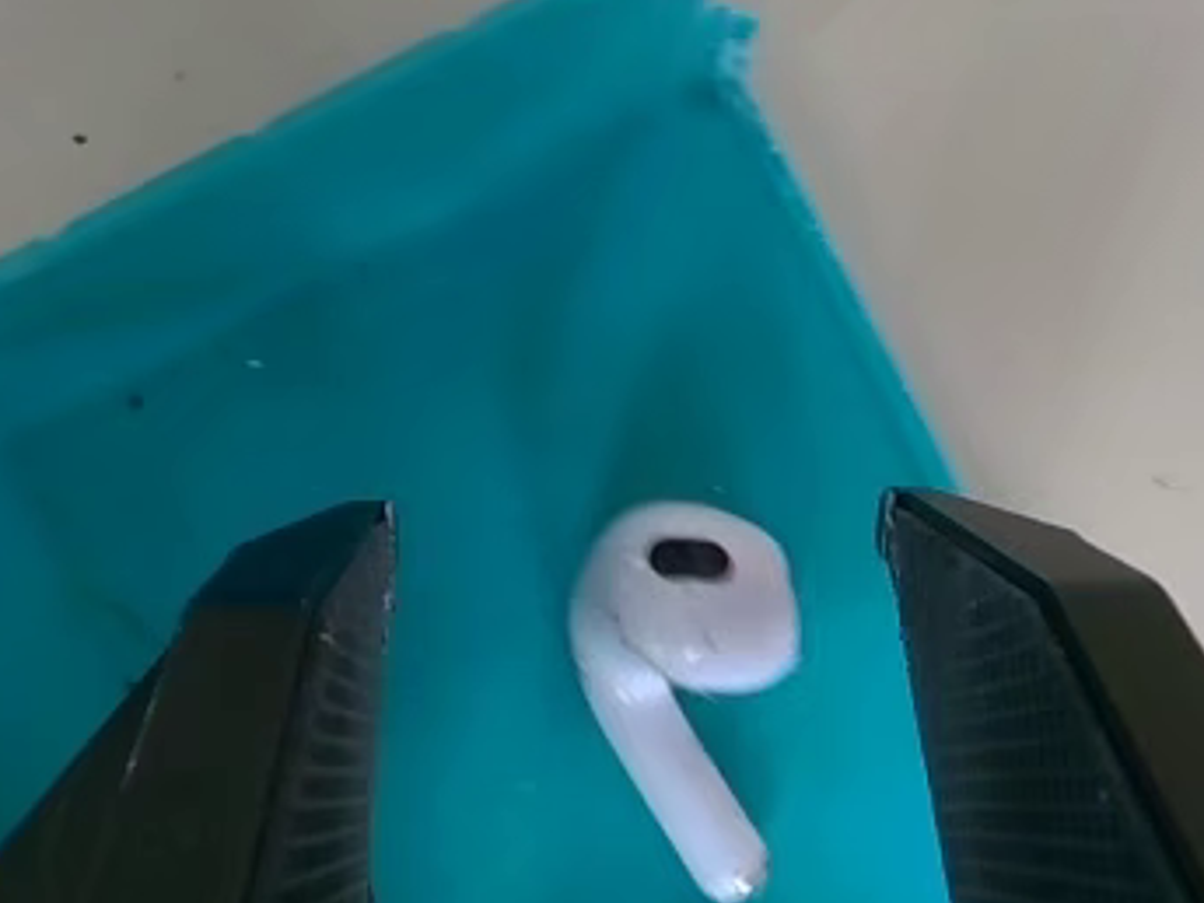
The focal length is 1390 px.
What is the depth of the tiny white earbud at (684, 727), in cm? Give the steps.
True size ≈ 3.0 cm
Edge pixels: (684, 505), (684, 862)
Size in pixels = 862 - 505 = 357 px
Distance from the camera = focal length * true size / size in pixels = 1390 * 3.0 / 357 = 11.7 cm
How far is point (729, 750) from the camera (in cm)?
11.8
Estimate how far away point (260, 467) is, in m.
0.12
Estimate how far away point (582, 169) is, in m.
0.12
